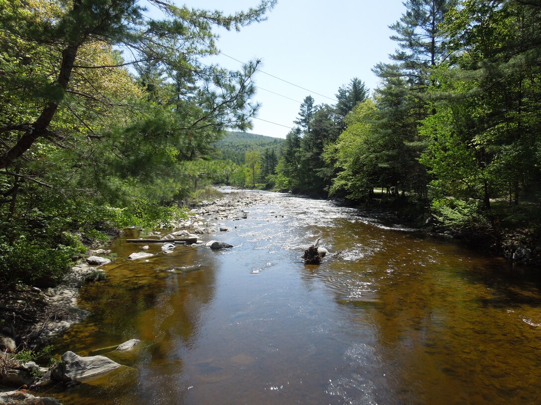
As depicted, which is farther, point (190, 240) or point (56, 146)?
point (190, 240)

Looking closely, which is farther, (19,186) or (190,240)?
(190,240)

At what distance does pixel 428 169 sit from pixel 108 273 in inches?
785

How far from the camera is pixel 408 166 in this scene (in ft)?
69.9

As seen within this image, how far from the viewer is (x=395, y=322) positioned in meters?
5.81

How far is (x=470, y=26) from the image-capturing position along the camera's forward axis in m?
11.6

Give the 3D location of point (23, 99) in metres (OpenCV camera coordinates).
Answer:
(-3.41, -1.42, 3.64)

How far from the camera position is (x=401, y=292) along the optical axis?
288 inches

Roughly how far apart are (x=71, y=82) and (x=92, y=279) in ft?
18.5

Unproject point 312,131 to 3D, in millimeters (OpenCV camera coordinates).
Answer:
(7434, -12536, 46656)

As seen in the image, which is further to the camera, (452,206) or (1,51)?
(452,206)

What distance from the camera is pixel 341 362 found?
4582 mm

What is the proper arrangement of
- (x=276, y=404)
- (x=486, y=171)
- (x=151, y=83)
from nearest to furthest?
(x=276, y=404) → (x=151, y=83) → (x=486, y=171)

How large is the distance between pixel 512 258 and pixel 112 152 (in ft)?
43.2

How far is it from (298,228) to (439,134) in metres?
8.97

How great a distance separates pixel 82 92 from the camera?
5.18 metres

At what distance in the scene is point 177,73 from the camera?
17.2 ft

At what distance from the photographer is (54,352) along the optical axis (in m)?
4.65

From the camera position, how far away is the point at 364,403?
146 inches

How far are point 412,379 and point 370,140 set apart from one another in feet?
74.3

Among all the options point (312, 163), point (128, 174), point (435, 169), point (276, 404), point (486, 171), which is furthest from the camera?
point (312, 163)

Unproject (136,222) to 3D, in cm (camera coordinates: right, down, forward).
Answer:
(-329, 49, 646)

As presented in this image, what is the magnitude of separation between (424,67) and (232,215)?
721 inches
